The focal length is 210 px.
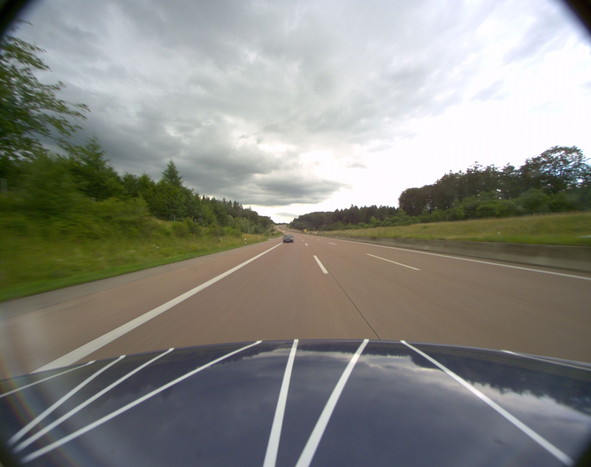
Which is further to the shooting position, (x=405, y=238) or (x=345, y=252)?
(x=405, y=238)

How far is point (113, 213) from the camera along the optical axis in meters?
15.0

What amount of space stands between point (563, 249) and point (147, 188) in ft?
148

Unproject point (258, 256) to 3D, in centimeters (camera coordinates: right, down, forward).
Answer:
(-284, 151, 1550)

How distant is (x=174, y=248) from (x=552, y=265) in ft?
71.4

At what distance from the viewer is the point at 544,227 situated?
2892cm

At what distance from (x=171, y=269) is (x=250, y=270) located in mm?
4337

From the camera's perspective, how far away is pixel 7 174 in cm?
1884

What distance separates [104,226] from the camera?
14168 mm

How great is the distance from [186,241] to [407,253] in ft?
69.9

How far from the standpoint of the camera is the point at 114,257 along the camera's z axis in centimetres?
1196

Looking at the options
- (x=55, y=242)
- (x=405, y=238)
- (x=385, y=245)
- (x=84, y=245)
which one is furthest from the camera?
(x=385, y=245)

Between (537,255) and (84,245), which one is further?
(84,245)

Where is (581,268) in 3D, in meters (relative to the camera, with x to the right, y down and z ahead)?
(9.27, 1.06, 6.76)

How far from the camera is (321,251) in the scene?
17687 mm

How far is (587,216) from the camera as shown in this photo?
26.4 meters

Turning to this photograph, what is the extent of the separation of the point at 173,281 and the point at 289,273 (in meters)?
4.39

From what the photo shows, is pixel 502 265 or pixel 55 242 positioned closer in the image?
pixel 502 265

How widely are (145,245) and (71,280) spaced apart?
8.60 metres

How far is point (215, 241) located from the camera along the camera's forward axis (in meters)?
28.2

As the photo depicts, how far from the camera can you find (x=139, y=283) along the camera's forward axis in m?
7.72

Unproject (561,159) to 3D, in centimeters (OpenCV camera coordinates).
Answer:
(9183, -2644, 7187)

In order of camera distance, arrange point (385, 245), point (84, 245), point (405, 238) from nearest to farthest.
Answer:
point (84, 245), point (405, 238), point (385, 245)
